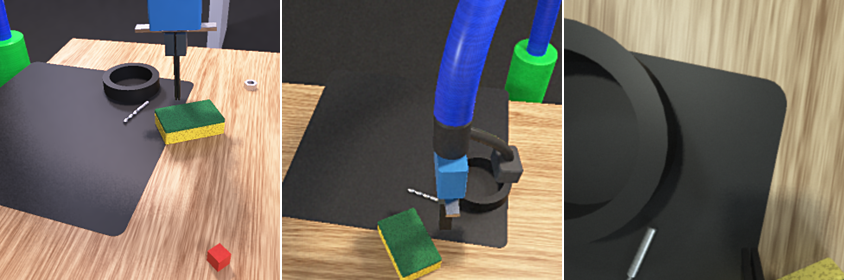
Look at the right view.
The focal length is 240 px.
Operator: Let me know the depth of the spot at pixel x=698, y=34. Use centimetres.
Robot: The spot at pixel x=698, y=34 sits about 13.2 cm away.
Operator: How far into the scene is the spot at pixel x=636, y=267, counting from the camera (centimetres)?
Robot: 13.5 cm or so.
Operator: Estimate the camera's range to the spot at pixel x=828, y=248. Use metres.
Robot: The spot at pixel x=828, y=248 sits about 0.133 m away.
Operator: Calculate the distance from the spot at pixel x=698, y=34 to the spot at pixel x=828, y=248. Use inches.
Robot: Straight line: 5.5 in.
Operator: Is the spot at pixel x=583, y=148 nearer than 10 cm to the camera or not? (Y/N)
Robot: N
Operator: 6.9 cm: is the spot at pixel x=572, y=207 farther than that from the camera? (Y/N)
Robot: Y
